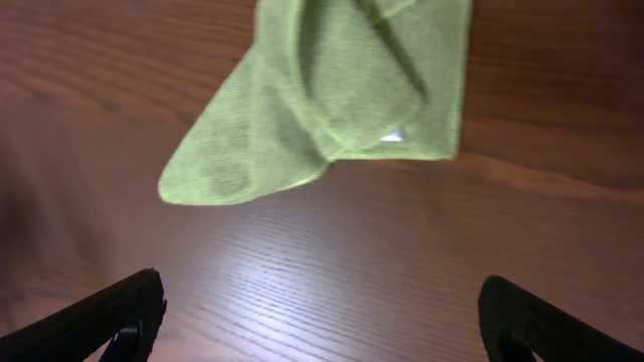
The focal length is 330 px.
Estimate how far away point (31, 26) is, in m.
0.318
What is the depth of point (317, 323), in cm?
25.6
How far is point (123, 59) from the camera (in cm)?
29.4
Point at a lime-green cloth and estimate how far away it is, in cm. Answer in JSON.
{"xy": [347, 76], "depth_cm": 22.1}
